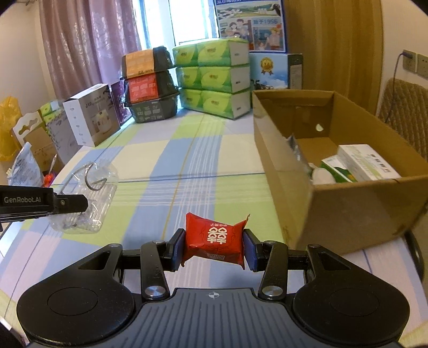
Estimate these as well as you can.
depth from camera for the surface at (265, 122)
(Unit: cm)
29.6 centimeters.
If I'm looking through this camera, how far away is the white carton at pixel (92, 118) (cm)?
53.8 centimeters.
Depth to the surface at (335, 48), please. (Unit: cm)
54.1 centimeters.
Hey, which is nearer the camera, the surface at (366, 122) or the surface at (199, 249)?
The surface at (199, 249).
What's the distance from my viewpoint to the surface at (219, 96) (cm)?
56.8 centimeters.
Roughly how much farther back than the surface at (242, 248) is the surface at (326, 77) (cm)?
50.5 centimeters.
